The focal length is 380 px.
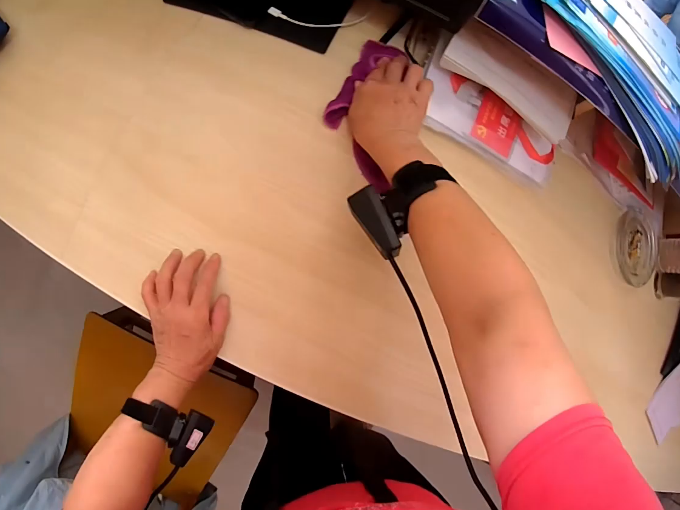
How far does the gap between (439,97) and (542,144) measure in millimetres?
166

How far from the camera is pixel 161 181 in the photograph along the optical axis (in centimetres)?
39.3

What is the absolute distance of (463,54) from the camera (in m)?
0.390

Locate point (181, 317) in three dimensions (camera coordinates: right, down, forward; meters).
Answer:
(-0.162, 0.066, 0.358)

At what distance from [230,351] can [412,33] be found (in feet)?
1.565

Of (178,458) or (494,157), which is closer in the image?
(178,458)

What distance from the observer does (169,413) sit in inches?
13.01

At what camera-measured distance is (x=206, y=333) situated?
367 mm

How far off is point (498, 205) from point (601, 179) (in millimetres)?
227

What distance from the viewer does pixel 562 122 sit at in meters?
0.412

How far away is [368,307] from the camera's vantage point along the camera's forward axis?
1.441 ft

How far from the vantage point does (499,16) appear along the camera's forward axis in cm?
30.1

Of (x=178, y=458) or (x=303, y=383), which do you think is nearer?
(x=178, y=458)

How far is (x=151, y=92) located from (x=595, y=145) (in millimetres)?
658

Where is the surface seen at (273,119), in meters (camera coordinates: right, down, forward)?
(-0.077, -0.159, 0.412)

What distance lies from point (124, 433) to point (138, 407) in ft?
0.117

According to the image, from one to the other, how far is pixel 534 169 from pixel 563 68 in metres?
0.166

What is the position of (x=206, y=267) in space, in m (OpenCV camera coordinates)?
(-0.142, 0.014, 0.381)

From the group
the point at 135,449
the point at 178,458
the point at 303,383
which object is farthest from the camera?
the point at 303,383

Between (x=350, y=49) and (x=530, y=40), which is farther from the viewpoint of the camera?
(x=350, y=49)

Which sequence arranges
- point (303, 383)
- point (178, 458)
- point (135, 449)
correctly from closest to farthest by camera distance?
point (135, 449)
point (178, 458)
point (303, 383)

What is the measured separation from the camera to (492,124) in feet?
1.464

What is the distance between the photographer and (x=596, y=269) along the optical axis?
0.498 metres
